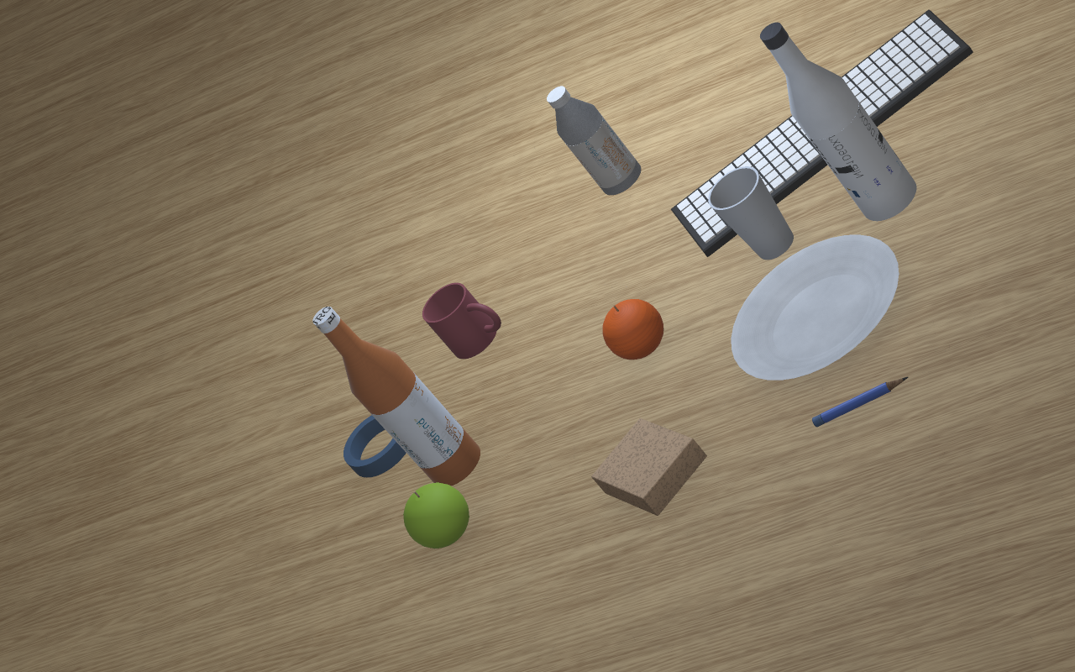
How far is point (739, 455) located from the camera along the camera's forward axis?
350.7 cm

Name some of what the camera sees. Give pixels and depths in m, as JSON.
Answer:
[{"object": "box", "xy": [649, 466], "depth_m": 3.532}, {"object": "cup", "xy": [752, 212], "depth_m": 3.676}]

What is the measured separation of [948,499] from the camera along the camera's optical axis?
324.8 cm

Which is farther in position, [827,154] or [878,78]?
[878,78]

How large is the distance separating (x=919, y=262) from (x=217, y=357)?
1.238 metres

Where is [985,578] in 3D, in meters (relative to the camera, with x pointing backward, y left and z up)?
(-3.133, -0.480, -0.259)

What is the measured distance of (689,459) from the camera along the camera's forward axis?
11.565ft

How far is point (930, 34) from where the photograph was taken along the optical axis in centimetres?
384.0

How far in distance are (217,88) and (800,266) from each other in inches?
62.59

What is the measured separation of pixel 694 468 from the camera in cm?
353.3

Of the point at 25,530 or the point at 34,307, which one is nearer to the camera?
the point at 25,530

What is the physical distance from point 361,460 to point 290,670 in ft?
1.075

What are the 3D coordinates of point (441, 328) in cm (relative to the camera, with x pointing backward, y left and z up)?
(-394.2, 13.0, 1.0)

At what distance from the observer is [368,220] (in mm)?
4374

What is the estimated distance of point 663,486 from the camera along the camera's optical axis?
3511 mm

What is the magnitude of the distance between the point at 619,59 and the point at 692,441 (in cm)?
92.6

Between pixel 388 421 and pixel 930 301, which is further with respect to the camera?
pixel 388 421

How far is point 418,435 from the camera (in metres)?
3.741
